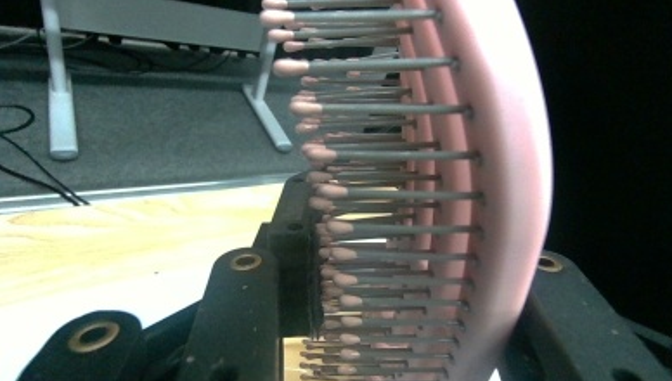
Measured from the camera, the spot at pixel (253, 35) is 62 inches away.
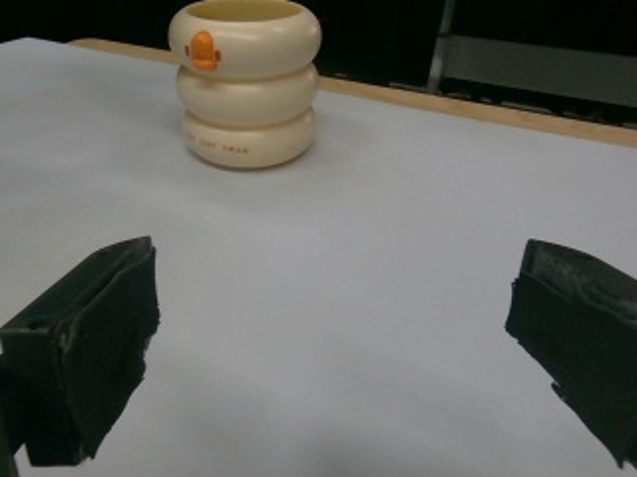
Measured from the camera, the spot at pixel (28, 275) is 9 inches away.
